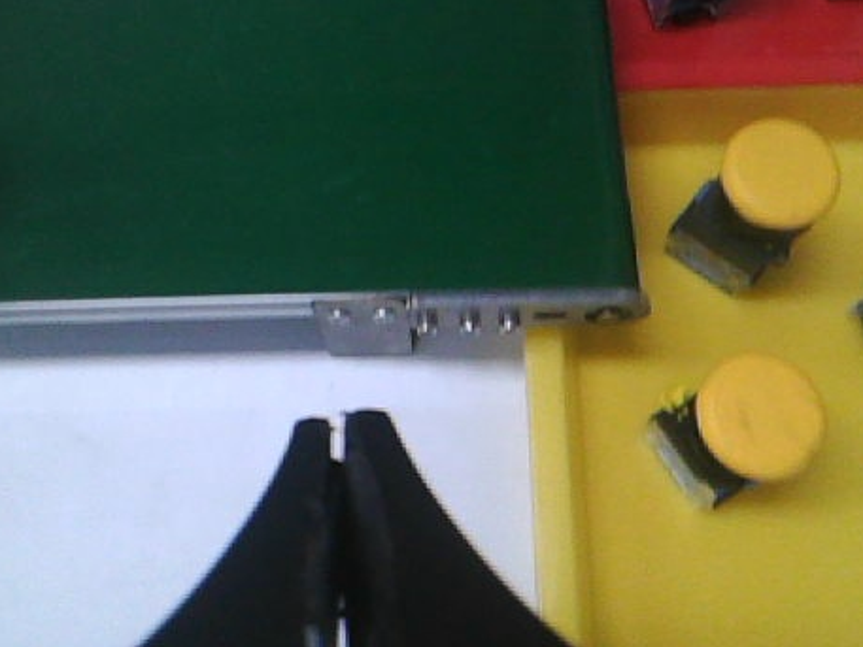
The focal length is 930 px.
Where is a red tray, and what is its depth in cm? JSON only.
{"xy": [780, 34], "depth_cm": 41.3}
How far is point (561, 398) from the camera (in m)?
0.34
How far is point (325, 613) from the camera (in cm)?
7.4
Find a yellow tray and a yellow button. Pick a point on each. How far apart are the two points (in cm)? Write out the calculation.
Yellow tray: at (801, 595), depth ~ 33.4 cm
Yellow button: at (780, 176), depth ~ 31.1 cm
Offset across the image ~ 14.9 cm
Depth offset = 33.4 - 31.1 = 2.3 cm
Straight-line distance = sqrt(offset across the image**2 + depth offset**2) = sqrt(14.9**2 + 2.3**2) = 15.1 cm
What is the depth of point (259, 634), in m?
0.07
